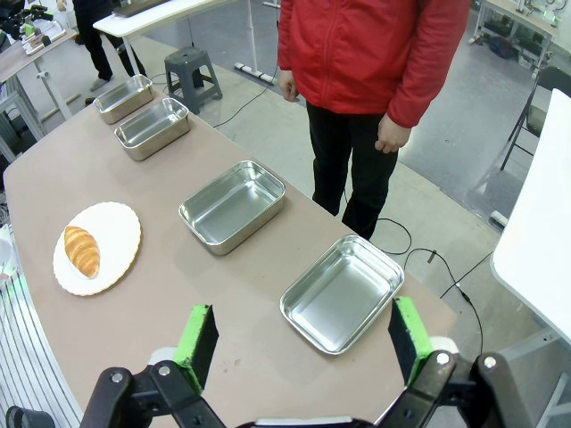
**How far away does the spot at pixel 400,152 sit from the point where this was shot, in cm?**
197.1

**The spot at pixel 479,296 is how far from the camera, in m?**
1.387

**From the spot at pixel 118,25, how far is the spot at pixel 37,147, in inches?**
43.9

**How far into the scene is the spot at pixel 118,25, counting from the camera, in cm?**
145.8

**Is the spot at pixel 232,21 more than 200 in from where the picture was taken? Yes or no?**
No.

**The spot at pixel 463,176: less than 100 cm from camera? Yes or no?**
No.

